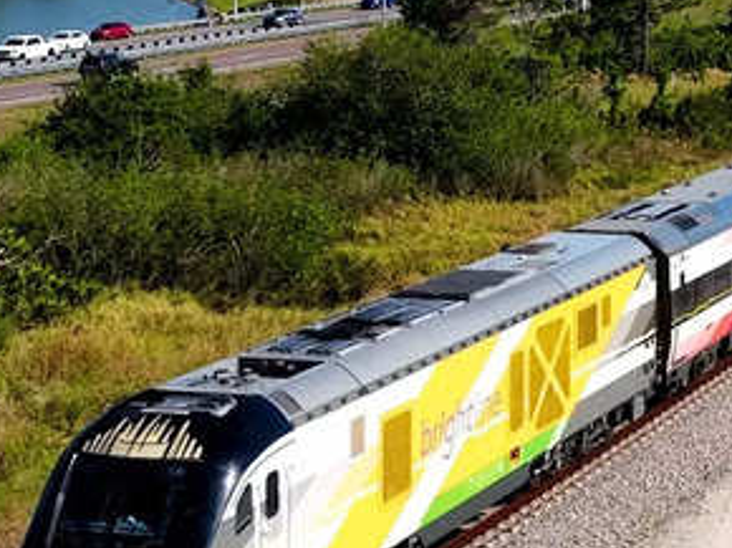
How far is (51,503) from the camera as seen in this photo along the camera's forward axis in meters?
22.4

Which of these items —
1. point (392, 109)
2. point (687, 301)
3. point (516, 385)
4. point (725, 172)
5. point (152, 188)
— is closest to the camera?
point (516, 385)

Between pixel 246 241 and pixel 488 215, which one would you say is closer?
pixel 246 241

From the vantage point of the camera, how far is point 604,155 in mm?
72839

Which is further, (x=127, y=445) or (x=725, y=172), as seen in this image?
(x=725, y=172)

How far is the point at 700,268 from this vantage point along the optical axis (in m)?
36.1

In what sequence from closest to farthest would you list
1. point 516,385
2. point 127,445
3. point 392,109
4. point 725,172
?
1. point 127,445
2. point 516,385
3. point 725,172
4. point 392,109

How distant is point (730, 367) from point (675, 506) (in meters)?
9.15

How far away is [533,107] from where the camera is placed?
69.6m

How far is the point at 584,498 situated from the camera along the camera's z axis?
3077cm

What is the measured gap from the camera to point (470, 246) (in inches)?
2198

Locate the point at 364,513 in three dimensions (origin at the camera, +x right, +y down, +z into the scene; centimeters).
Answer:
(-1, 302, 2483)

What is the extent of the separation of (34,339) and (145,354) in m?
2.86

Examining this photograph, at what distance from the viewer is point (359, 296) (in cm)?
4897

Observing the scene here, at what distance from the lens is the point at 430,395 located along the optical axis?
26271 millimetres

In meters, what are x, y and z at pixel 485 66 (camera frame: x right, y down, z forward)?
(4.31, -7.45, 70.15)

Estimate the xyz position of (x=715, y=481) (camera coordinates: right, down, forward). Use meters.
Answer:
(5.75, 3.41, 32.02)

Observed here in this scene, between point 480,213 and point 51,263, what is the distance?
17110 millimetres

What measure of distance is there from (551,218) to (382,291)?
13.8 metres

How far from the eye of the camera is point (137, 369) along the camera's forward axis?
1623 inches

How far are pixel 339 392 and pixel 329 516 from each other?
4.94 ft

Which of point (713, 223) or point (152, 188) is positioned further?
point (152, 188)

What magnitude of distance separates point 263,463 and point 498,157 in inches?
1720
